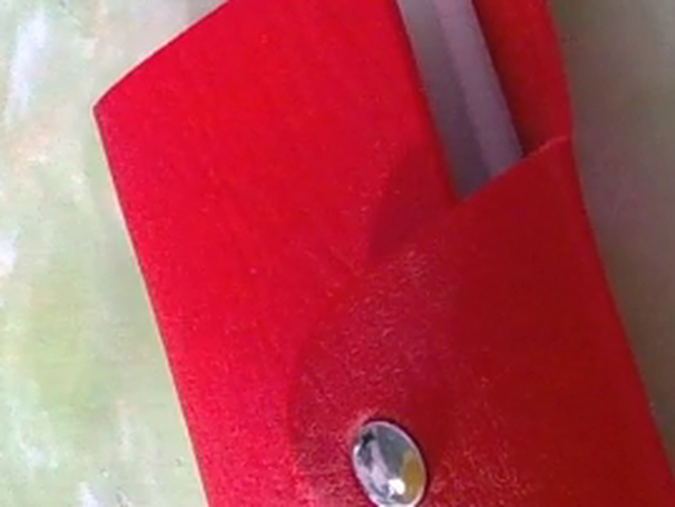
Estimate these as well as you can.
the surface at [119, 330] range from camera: 7.3 in
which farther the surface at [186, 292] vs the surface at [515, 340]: The surface at [186, 292]
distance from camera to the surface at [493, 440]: 3.4 in
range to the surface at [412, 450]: 3.7 in
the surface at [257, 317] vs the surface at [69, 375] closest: The surface at [257, 317]
